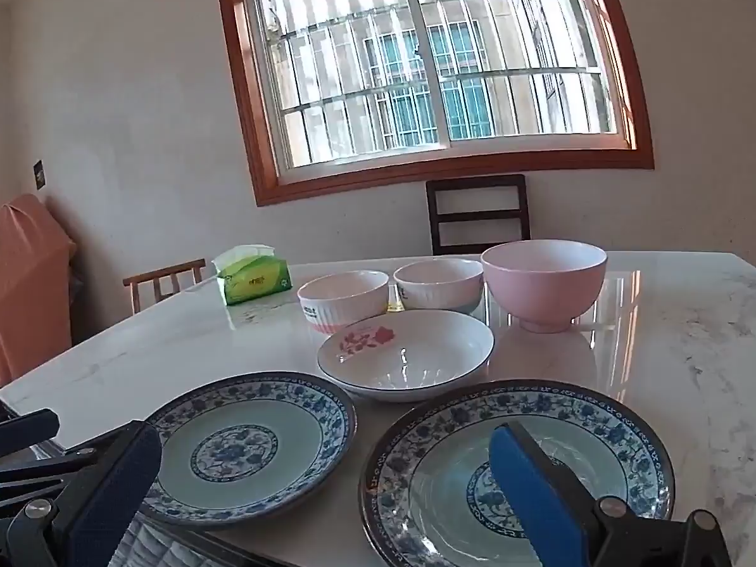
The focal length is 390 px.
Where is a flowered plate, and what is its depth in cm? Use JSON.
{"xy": [437, 516], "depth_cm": 19.6}
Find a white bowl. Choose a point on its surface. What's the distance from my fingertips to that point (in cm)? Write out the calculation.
Where the fingertips would meet: at (329, 418), depth ~ 12.9 cm
White bowl: at (356, 305), depth ~ 42.7 cm
Ahead = object depth - fingertip depth = 42.7 - 12.9 = 29.8 cm
Right of the fingertips ~ 3.2 cm
Down from the fingertips ~ -4.3 cm
Total distance = sqrt(ahead**2 + right**2 + down**2) = sqrt(29.8**2 + 3.2**2 + (-4.3)**2) = 30.3 cm
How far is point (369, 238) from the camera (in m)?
1.365
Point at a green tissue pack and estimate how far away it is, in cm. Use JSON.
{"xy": [258, 265], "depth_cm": 64.2}
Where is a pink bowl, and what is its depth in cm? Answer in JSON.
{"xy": [546, 284], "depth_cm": 32.6}
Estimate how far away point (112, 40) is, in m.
1.416
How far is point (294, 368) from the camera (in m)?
0.392
